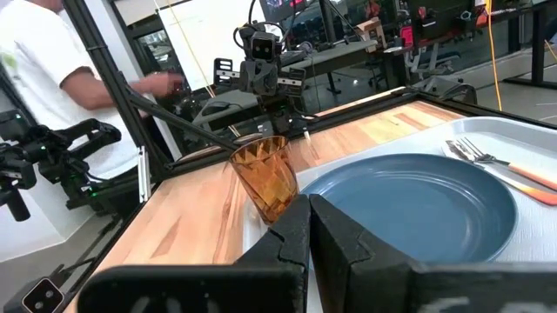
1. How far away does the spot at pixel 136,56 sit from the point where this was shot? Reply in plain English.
About 339.3 centimeters.
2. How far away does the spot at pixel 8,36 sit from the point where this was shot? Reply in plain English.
About 87.9 centimeters.
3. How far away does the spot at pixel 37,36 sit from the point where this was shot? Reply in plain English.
About 88.1 centimeters.
